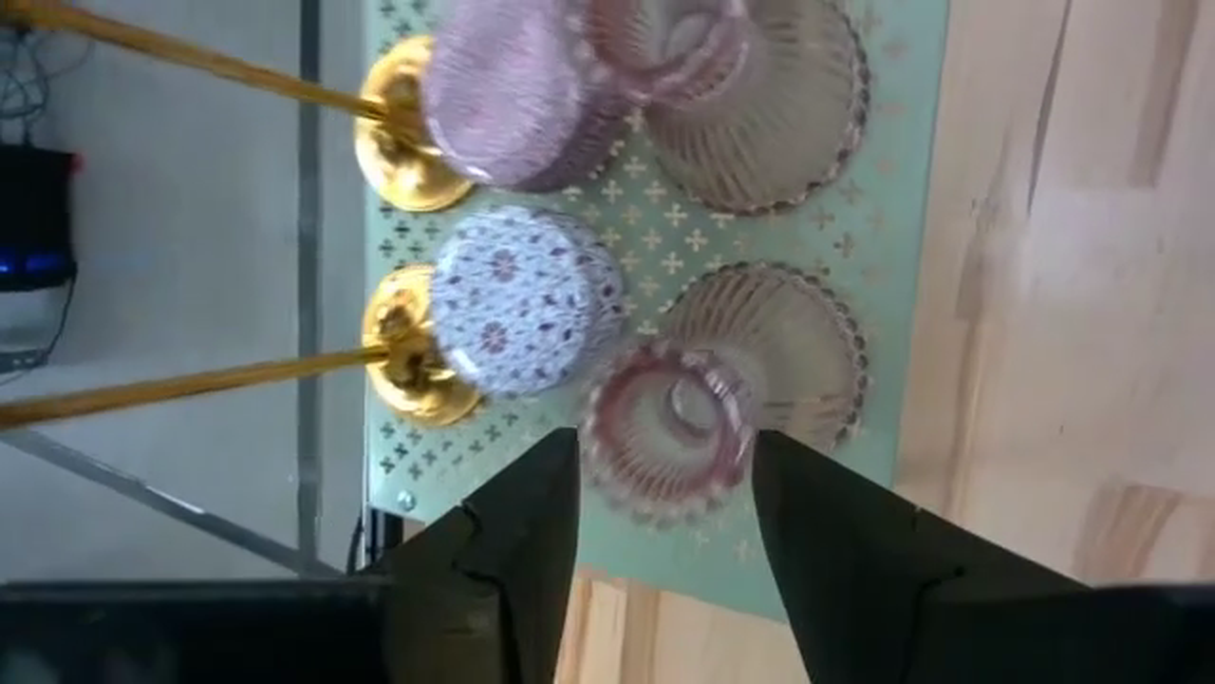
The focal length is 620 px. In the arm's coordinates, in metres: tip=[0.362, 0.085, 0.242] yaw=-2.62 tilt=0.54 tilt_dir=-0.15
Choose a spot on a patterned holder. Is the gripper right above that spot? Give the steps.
Patterned holder: pixel (528, 284)
Going straight down, the gripper lands at: (779, 397)
Gap right in the picture: about -0.073 m
Gap up in the picture: about 0.038 m
Picture right, in the arm's axes = (cos(yaw), sin(yaw)) = (cos(-2.62), sin(-2.62)) = (-0.867, -0.498)
Picture up, in the arm's axes = (-sin(yaw), cos(yaw)) = (0.498, -0.867)
Move = gap right * picture right + gap up * picture up = -0.073 * (-0.867, -0.498) + 0.038 * (0.498, -0.867) = (0.082, 0.003) m
Target = tip + move = (0.362, 0.085) + (0.082, 0.003) = (0.444, 0.088) m
Length of the move = sqrt(0.082^2 + 0.003^2) = 0.082 m
Lined up (within 0.02 m)? 0.082 >= 0.02, so no
